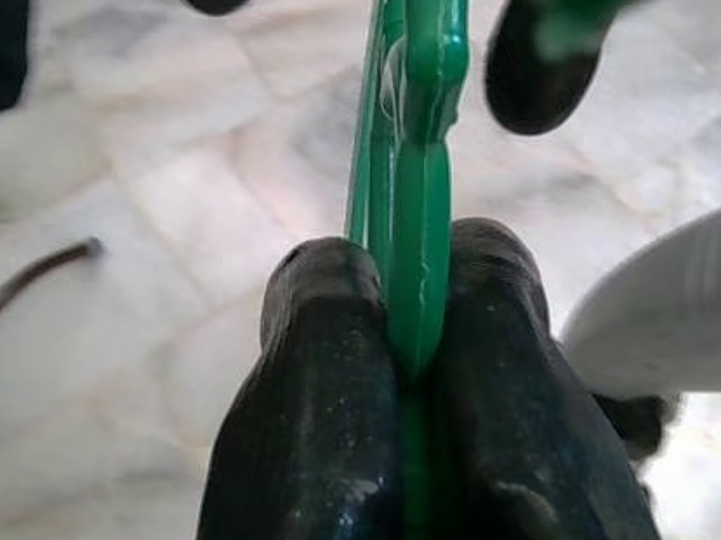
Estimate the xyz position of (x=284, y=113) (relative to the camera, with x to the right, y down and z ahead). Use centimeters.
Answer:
(-11.6, -23.7, 104.6)

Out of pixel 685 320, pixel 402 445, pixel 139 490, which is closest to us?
pixel 402 445

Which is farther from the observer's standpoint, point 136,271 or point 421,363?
point 136,271

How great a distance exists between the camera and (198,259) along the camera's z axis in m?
0.953

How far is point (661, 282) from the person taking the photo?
378 mm

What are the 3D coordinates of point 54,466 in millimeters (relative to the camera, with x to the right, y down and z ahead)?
(-372, 238, 856)

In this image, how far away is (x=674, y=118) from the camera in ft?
3.332

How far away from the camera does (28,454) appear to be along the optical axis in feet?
2.828

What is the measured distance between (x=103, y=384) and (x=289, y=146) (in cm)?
41.5

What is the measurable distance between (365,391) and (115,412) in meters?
0.884

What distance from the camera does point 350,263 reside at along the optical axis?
77 mm

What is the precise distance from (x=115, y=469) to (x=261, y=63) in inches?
24.76

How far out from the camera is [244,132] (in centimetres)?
103.4

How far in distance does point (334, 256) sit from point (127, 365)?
878mm

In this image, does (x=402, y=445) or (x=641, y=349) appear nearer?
(x=402, y=445)

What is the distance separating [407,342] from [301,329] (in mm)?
10

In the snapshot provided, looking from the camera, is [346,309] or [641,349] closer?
[346,309]

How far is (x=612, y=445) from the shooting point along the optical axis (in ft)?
0.210

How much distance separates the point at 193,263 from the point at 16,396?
0.912 feet

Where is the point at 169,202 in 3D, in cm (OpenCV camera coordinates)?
(-27.3, -9.7, 99.2)

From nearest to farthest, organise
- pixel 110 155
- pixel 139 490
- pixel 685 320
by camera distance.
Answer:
pixel 685 320 → pixel 139 490 → pixel 110 155

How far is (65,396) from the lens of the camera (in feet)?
2.903

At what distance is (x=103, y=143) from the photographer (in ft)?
3.407
